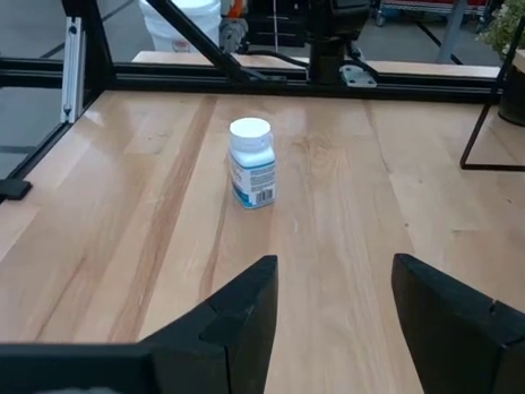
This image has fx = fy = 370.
What length does the vial located at (250, 139) have? Reply in plain English.
Looks like 9.2 cm.

What is the distance between the camera and the vial located at (250, 139)? Reply in plain English.
Looks like 34.9 cm.

Can you estimate how wide the vial located at (250, 139) actually is? Reply in plain English.
Somewhere near 4.3 cm.

